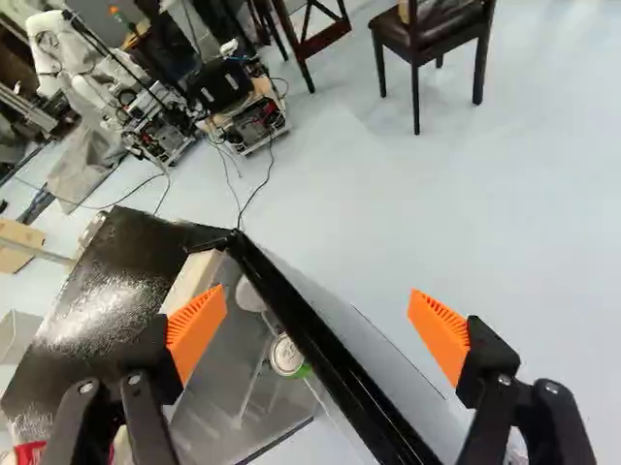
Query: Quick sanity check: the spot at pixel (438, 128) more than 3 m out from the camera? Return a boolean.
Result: false
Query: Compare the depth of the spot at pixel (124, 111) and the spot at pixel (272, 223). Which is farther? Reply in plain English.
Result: I think the spot at pixel (124, 111).
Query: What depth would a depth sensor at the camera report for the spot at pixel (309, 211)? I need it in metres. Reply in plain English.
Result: It's about 1.37 m away.
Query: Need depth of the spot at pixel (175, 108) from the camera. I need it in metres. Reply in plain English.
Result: Close to 1.95 m.
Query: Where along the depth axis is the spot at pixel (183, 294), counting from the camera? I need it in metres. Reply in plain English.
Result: Looks like 0.35 m.
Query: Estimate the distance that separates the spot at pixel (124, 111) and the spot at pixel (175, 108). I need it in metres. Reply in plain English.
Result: Roughly 0.38 m.
